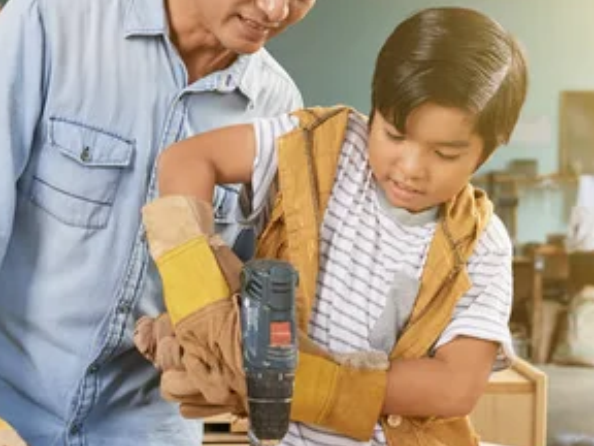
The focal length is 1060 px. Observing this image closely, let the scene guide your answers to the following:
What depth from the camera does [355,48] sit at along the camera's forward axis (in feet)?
34.4

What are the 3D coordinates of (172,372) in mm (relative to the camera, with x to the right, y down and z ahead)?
(-175, 210, 1490)

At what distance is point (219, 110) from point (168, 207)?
0.48 metres

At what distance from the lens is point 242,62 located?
1985mm

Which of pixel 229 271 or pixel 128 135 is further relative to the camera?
pixel 128 135

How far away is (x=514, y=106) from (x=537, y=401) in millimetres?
1533

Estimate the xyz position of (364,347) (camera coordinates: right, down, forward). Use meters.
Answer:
(0.11, 0.20, 1.68)

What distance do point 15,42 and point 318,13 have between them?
8.82 meters

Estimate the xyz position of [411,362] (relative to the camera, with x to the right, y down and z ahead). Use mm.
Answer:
(170, 207, 1568)

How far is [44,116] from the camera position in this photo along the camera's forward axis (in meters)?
1.84

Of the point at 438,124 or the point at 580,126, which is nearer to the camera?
the point at 438,124

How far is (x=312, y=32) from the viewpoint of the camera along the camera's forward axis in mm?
10452

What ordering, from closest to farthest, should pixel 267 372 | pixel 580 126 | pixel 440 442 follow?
1. pixel 267 372
2. pixel 440 442
3. pixel 580 126

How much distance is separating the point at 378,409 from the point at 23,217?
2.45 feet

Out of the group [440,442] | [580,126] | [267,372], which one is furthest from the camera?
[580,126]

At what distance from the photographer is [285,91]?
7.02ft

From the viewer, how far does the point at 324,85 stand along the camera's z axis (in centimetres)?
1042

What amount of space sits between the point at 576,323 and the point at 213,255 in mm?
8023

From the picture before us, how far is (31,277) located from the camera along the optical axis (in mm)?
1871

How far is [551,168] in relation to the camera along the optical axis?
1037cm

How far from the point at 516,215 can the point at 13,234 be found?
8.82m

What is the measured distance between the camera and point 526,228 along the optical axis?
408 inches
